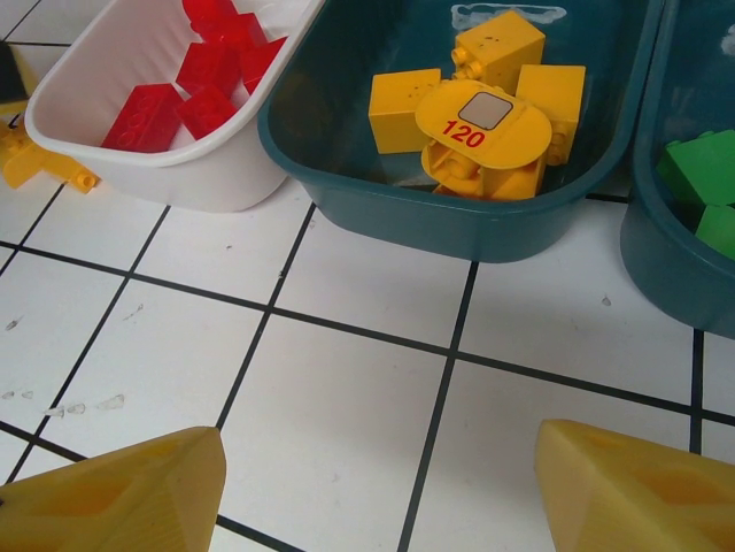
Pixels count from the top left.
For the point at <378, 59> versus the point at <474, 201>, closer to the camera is the point at <474, 201>.
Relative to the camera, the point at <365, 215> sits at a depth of 210 millimeters.
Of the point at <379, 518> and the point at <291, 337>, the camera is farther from the point at <291, 337>.
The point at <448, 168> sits 214 millimeters from the camera.
